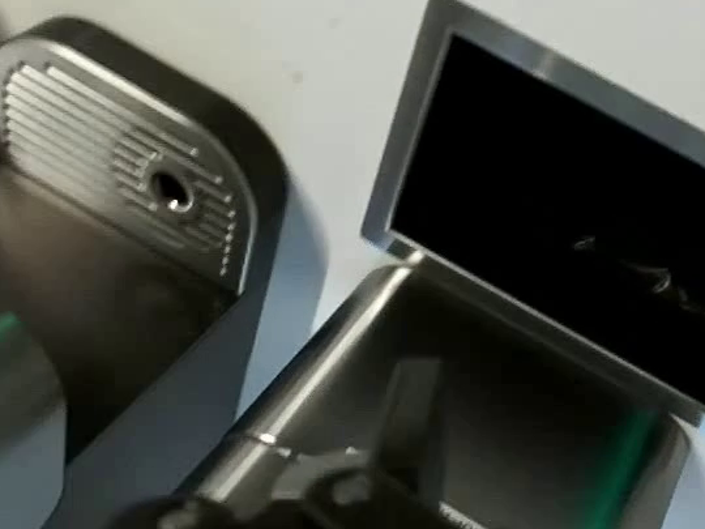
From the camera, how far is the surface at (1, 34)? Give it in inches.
That's 27.0 inches.
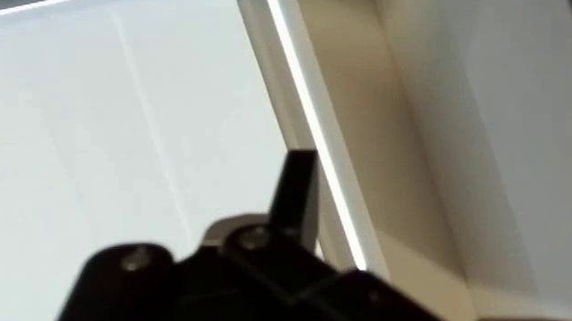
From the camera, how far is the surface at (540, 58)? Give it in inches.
That's 24.0 inches.
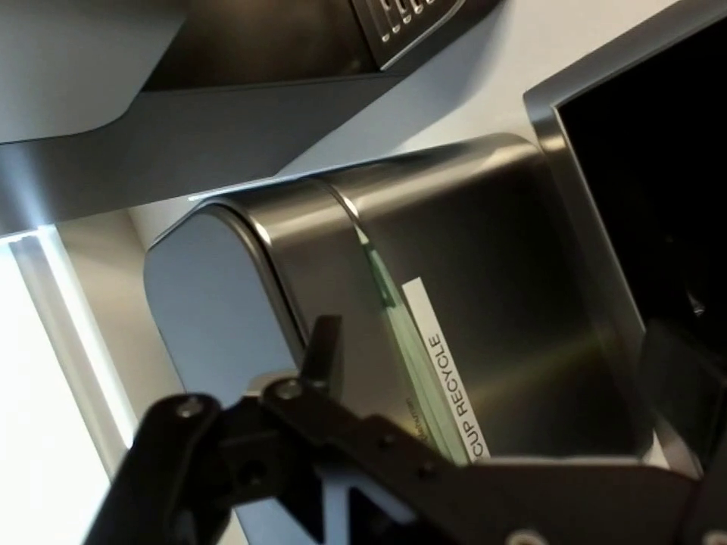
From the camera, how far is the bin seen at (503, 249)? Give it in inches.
That's 11.9 inches.
